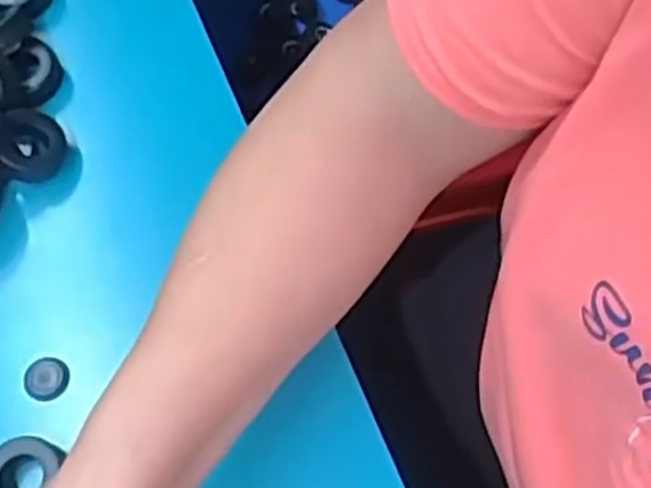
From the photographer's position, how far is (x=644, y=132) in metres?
0.26

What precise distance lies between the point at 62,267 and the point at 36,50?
14.1 cm

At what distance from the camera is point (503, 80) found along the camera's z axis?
314 millimetres

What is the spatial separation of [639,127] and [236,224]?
15.4 cm

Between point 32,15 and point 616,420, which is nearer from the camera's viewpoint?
point 616,420

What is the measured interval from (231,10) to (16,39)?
1.154 feet

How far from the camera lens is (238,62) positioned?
2.739 ft

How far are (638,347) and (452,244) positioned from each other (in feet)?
0.69

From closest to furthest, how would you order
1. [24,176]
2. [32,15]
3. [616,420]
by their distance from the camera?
[616,420] → [24,176] → [32,15]

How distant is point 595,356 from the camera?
1.056ft

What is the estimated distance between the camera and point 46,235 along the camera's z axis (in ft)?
1.58

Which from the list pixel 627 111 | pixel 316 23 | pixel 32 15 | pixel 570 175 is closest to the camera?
pixel 627 111

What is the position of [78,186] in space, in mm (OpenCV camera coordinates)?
(-138, -33, 503)

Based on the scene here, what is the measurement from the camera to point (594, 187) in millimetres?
289

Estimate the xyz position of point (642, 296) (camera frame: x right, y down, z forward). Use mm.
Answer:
(103, 17, 283)

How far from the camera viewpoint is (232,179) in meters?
0.35

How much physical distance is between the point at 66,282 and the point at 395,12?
0.799 feet

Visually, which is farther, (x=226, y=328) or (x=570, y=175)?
(x=226, y=328)

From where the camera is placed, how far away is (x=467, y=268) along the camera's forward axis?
1.668 ft

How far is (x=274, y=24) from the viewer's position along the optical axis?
0.87 m

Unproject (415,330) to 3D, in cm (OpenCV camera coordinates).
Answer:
(5.3, 5.0, 51.8)

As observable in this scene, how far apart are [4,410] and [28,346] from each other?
3.3 centimetres

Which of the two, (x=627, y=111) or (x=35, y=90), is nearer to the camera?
(x=627, y=111)
